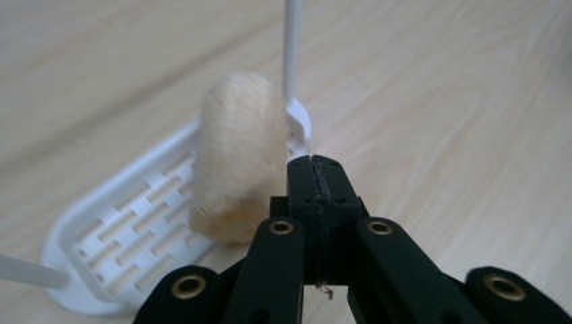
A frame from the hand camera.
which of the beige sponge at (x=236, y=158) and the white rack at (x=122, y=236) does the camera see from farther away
the white rack

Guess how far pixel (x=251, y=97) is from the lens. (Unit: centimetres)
14.9 centimetres

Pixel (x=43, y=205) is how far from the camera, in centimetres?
17.0 centimetres

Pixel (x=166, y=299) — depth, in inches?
2.1 inches

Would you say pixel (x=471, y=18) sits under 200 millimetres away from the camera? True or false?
false

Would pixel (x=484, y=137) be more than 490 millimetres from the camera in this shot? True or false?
false

